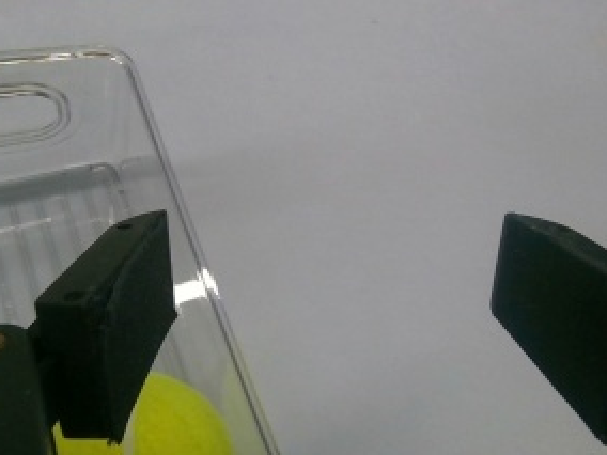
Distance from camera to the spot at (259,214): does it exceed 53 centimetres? No.
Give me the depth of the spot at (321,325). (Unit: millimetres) I'd say 226 millimetres.
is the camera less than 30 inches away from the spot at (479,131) Yes.
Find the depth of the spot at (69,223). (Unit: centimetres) It's roughly 20.5 centimetres from the lens.
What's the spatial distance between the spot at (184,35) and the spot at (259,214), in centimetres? Roughly 11.7 centimetres.
